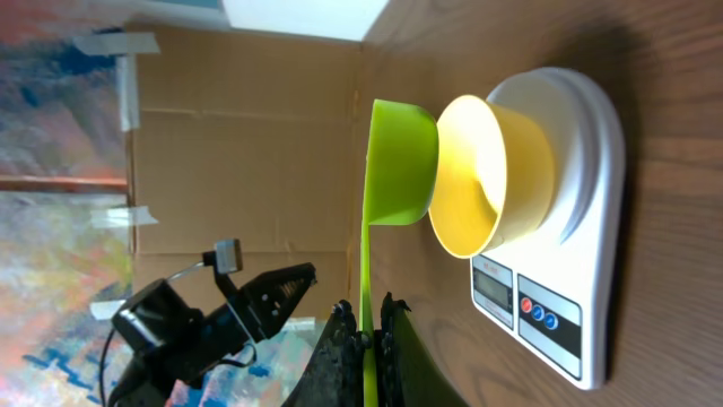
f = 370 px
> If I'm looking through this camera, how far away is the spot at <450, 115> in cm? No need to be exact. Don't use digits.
Twenty-nine centimetres
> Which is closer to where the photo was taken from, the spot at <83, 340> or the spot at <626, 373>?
The spot at <626, 373>
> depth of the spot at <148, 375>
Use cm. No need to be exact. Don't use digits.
Forty-two centimetres
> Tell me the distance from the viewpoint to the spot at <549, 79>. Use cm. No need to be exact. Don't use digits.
Twenty-five centimetres
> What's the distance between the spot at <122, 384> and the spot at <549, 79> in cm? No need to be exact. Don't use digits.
Fifty-three centimetres
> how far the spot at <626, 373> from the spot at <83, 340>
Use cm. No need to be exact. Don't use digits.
One hundred twenty centimetres
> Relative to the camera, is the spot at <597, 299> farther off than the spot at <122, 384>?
No
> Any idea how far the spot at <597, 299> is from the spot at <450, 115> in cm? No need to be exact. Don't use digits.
Sixteen centimetres
